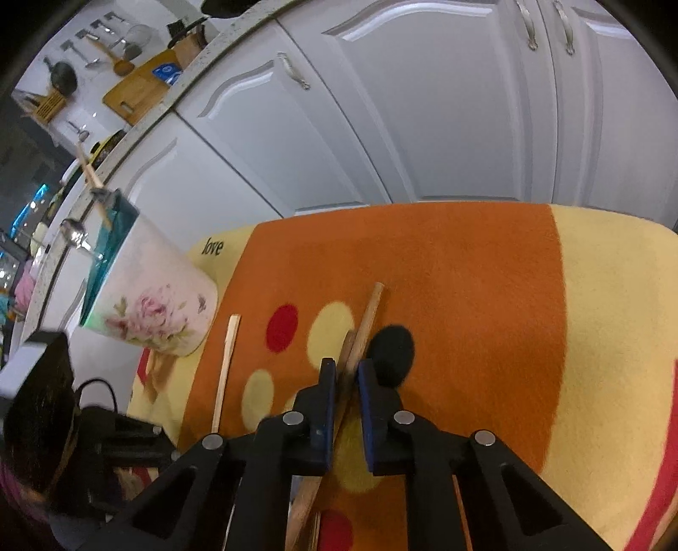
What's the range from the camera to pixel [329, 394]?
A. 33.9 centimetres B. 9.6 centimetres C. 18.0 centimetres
B. 9.6 centimetres
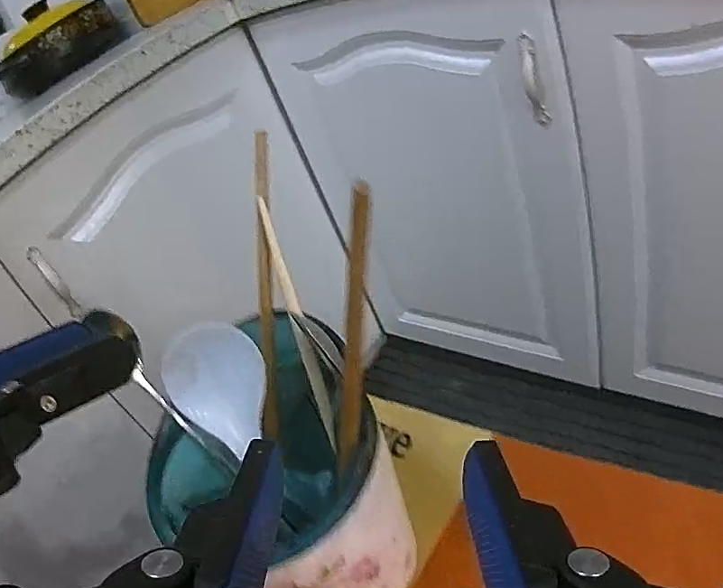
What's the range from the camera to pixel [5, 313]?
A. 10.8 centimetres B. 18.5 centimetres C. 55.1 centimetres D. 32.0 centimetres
C. 55.1 centimetres
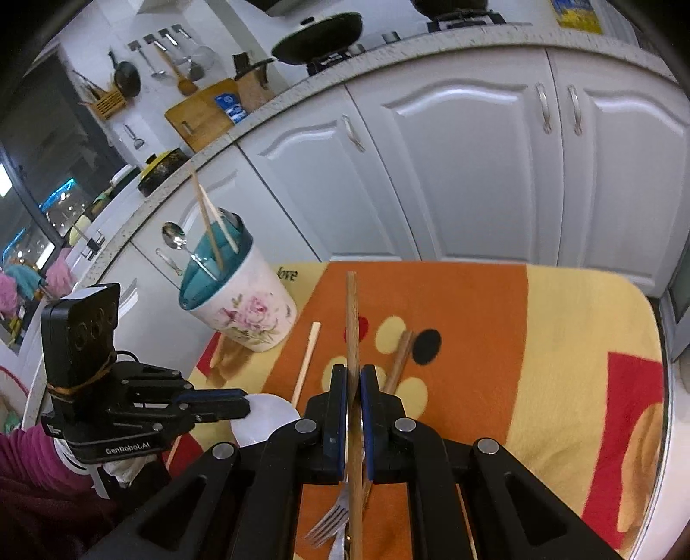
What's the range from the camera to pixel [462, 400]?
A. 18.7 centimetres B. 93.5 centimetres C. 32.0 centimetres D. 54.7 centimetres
A. 18.7 centimetres
